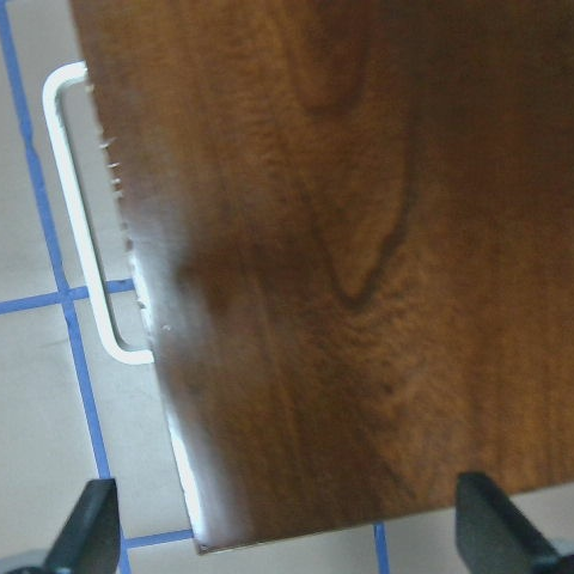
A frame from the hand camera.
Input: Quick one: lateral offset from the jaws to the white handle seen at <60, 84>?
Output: left: 11.7 centimeters
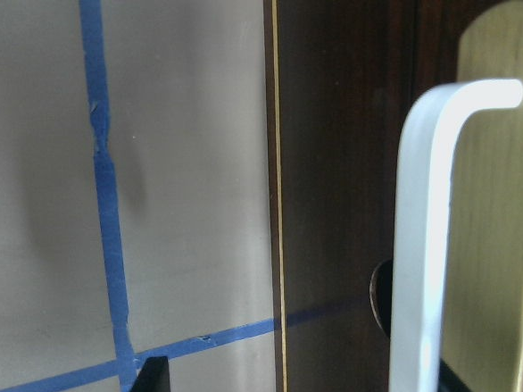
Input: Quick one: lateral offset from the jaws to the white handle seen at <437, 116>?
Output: right: 3.5 centimeters
